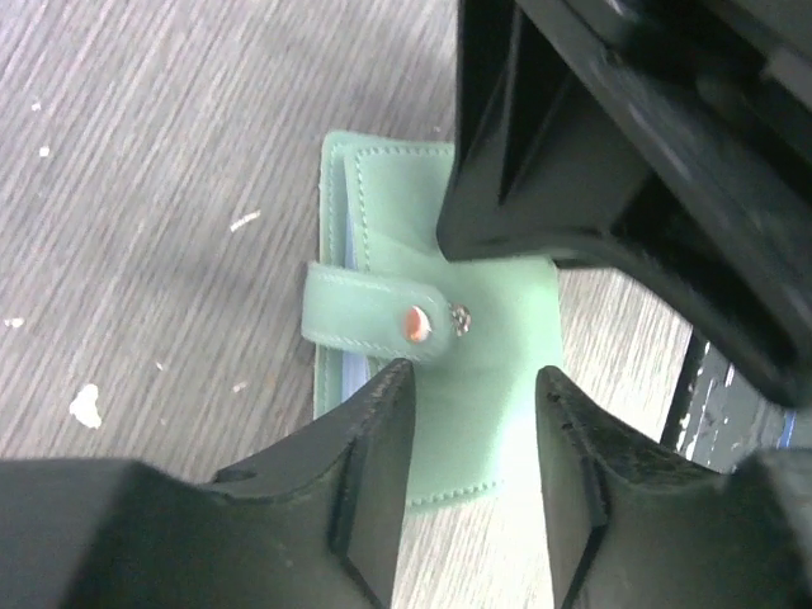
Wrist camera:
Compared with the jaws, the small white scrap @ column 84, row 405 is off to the left.
